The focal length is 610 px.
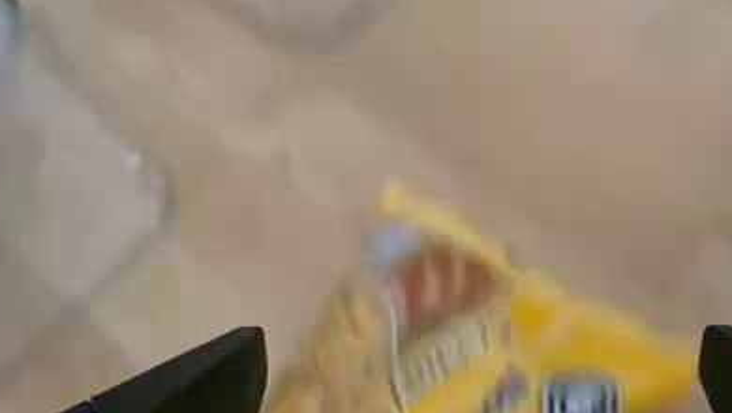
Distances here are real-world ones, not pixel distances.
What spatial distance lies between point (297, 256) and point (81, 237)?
0.10m

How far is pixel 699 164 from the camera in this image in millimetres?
227

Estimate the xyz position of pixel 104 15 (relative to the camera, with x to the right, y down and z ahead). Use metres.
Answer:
(-0.134, -0.098, 0.330)

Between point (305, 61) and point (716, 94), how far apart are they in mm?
181

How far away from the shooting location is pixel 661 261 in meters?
0.21

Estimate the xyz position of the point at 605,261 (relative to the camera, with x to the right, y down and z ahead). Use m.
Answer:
(0.091, 0.021, 0.220)

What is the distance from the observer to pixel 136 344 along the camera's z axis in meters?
0.25

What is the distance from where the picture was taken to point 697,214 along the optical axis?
21.9 cm

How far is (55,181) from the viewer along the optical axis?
296 millimetres

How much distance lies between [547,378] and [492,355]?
17mm

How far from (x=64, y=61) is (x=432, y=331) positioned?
0.25 m

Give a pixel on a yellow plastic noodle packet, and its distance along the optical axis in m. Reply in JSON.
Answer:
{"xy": [468, 412], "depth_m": 0.170}

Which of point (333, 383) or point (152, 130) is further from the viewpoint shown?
point (152, 130)

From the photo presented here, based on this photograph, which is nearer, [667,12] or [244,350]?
[244,350]

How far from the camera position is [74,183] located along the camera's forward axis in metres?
0.29

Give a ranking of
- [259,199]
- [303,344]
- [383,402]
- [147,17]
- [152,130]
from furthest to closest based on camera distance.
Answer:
[147,17]
[152,130]
[259,199]
[303,344]
[383,402]

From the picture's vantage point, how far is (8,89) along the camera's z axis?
0.33 metres

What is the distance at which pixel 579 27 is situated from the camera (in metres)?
0.26
